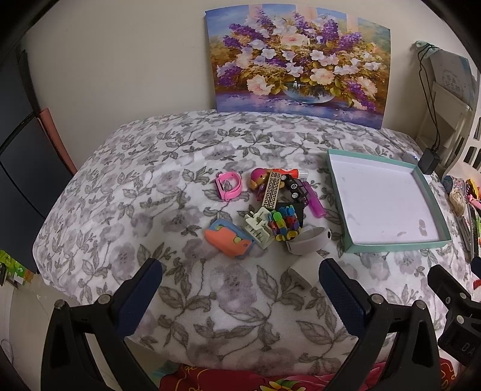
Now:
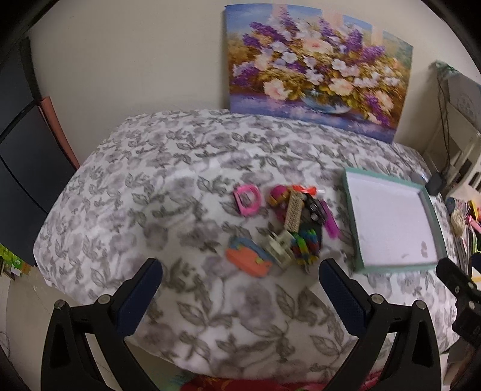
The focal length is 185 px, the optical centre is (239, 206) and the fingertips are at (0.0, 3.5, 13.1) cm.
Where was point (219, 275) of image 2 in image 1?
[199, 258]
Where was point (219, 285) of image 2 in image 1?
[198, 267]
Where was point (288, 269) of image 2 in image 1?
[268, 249]
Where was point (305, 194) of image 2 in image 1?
[285, 175]
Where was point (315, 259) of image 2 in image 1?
[294, 234]
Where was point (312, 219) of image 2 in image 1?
[293, 198]
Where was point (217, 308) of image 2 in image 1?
[195, 290]
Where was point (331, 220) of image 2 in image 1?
[315, 199]
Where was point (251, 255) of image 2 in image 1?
[229, 235]
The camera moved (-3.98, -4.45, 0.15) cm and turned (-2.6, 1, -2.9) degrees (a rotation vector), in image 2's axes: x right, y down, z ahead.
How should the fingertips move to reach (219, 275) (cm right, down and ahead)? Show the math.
Match in image 1: (199, 258)
Lens distortion: too large to triangulate
Depth ~ 27.4 cm
Right of the camera ~ -3.2 cm
Down from the camera ~ 10.8 cm
From the fingertips = (right, down, depth) - fingertips = (-3.2, 10.8, 27.4) - (0.0, 3.5, 13.1) = (-3.2, 7.3, 14.3) cm
Would the fingertips close on that exact spot? no
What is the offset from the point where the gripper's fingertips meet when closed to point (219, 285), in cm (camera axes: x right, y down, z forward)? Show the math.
Match in image 1: (198, 267)
Lens distortion: too large to triangulate
Depth ~ 26.4 cm
Right of the camera ~ -3.1 cm
Down from the camera ~ 12.0 cm
From the fingertips = (right, down, depth) - fingertips = (-3.1, 12.0, 26.4) - (0.0, 3.5, 13.1) = (-3.1, 8.5, 13.3) cm
Would the fingertips close on that exact spot? no
